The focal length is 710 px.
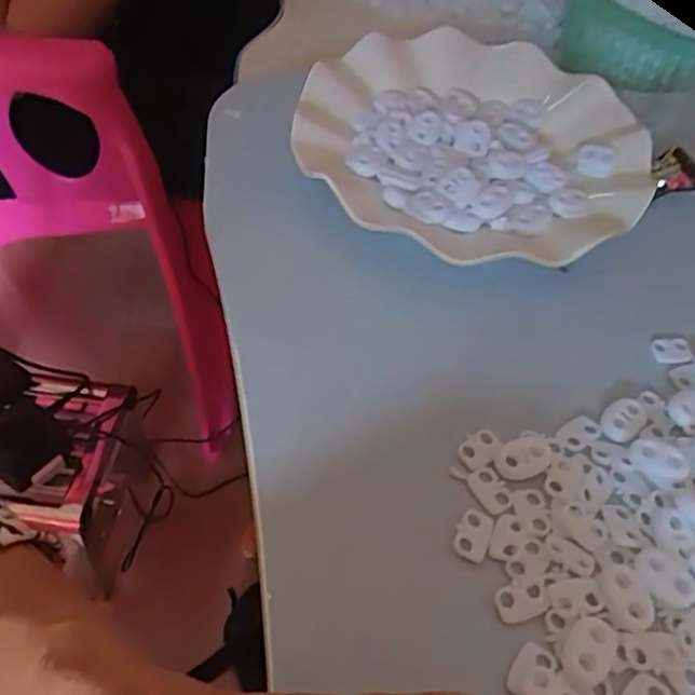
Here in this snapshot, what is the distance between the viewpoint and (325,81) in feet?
1.294

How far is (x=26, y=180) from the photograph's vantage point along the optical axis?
778 millimetres

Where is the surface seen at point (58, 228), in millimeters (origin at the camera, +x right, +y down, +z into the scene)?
(-341, -141, 840)

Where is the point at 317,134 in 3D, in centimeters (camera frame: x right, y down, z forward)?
(-1.5, -10.8, 36.1)

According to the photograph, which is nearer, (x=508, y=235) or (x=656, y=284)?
(x=508, y=235)

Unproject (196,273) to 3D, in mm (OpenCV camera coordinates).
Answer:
(-185, -91, 877)

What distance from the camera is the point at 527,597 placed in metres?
0.242

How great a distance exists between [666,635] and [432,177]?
8.57 inches

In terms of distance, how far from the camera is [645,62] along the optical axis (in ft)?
1.584

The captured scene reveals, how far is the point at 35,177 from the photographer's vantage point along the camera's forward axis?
0.772m

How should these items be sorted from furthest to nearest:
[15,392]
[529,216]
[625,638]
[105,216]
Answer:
[15,392]
[105,216]
[529,216]
[625,638]

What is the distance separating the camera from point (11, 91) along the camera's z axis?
2.128 ft

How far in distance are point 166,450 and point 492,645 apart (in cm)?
88.0

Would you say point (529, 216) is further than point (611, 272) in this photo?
No

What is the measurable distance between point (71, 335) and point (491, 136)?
1247 mm

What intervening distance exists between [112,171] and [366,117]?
443 mm

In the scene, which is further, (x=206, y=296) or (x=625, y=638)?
(x=206, y=296)

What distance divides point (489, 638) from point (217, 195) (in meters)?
0.350

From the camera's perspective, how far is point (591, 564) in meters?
0.250

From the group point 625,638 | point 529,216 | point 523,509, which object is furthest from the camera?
point 529,216

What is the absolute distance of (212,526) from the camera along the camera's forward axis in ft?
3.534

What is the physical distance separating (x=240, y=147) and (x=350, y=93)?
0.258 ft

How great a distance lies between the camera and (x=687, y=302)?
1.546ft
